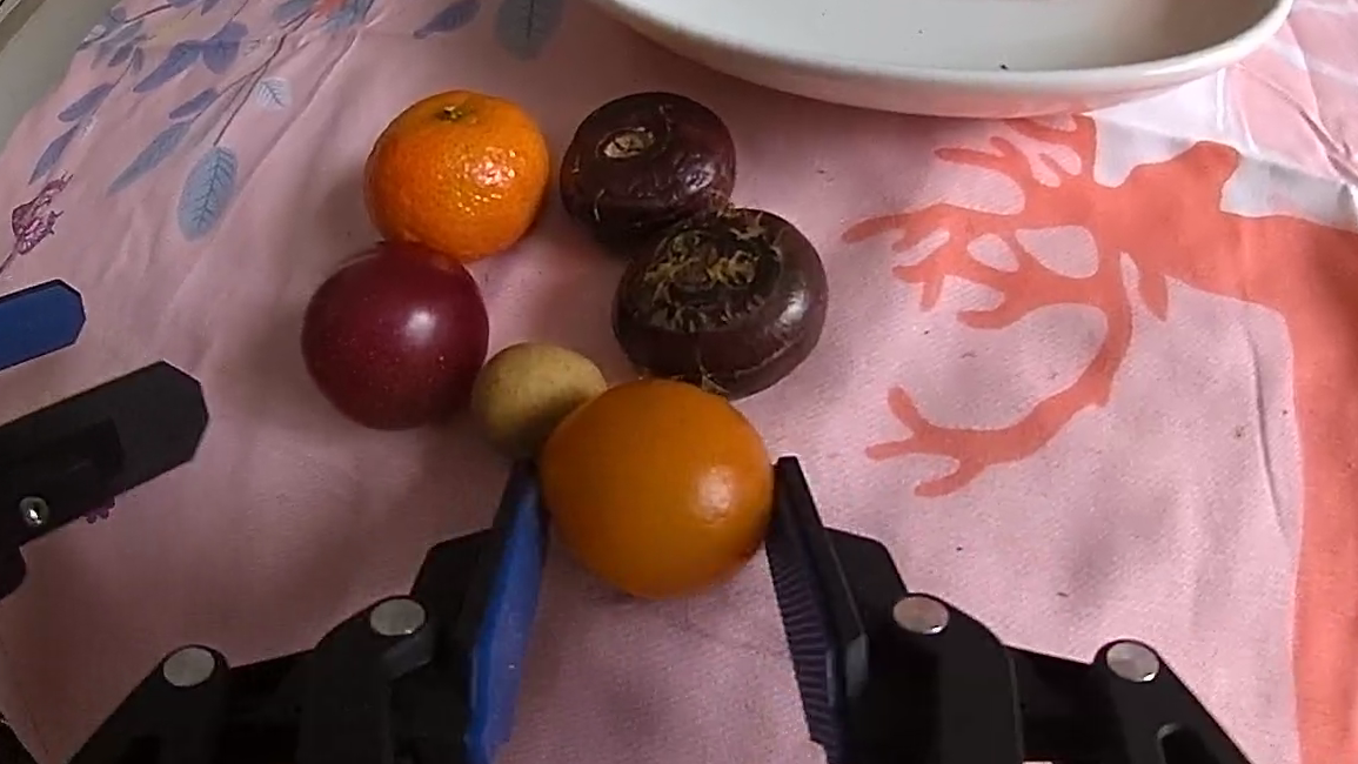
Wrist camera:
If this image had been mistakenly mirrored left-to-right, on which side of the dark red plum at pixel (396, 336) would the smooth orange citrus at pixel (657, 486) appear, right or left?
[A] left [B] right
[A] left
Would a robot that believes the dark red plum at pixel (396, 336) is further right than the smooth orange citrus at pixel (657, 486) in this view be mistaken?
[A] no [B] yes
[B] yes
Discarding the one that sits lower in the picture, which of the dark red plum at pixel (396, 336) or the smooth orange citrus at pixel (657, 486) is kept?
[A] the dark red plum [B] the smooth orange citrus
[A] the dark red plum
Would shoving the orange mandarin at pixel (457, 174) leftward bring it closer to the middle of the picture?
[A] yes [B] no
[B] no
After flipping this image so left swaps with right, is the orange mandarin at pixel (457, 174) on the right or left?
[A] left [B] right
[B] right
